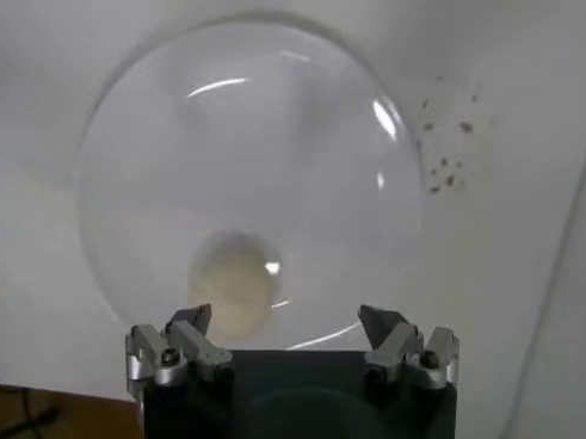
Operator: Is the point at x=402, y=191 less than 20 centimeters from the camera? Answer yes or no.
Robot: no
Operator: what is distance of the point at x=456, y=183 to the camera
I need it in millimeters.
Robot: 416 millimeters
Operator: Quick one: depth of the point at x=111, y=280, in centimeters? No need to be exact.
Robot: 35 centimeters
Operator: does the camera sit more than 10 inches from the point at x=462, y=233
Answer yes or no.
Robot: yes
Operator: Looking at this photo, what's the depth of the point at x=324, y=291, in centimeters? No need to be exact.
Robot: 40 centimeters
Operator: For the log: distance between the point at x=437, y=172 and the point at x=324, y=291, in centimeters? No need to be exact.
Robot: 17 centimeters
